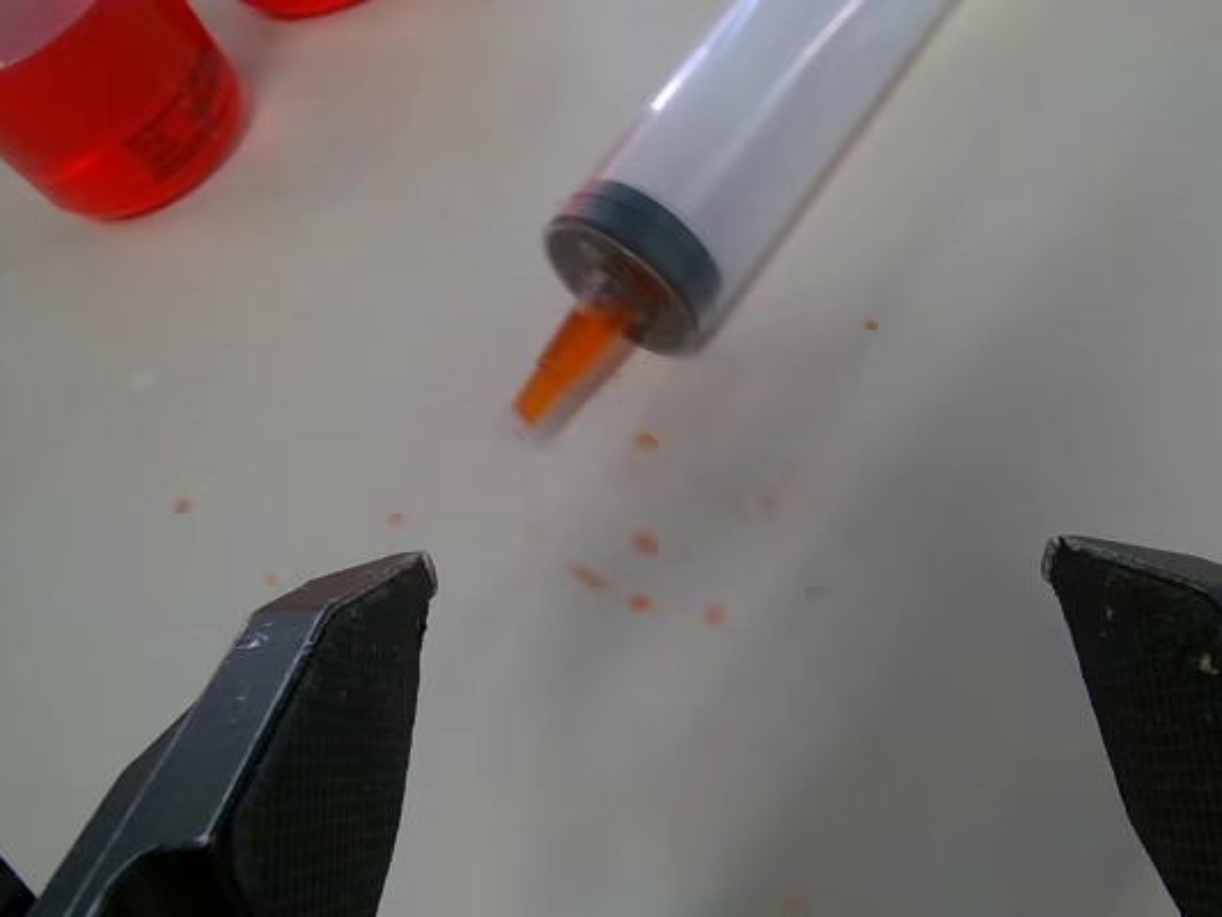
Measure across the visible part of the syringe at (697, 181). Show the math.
True size: about 3.7 cm
Edge pixels: (628, 131), (778, 240)
Size in the image = sqrt((778 - 628)^2 + (240 - 131)^2) = 185 px
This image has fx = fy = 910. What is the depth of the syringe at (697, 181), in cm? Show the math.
Distance = focal length * true size / size in the image = 910 * 3.7 / 185 = 18.2 cm
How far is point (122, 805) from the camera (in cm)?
6.1
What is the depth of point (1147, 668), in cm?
8.4
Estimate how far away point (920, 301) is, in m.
0.18
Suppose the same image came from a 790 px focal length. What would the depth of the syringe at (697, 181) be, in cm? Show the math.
Distance = focal length * true size / size in the image = 790 * 3.7 / 185 = 15.8 cm
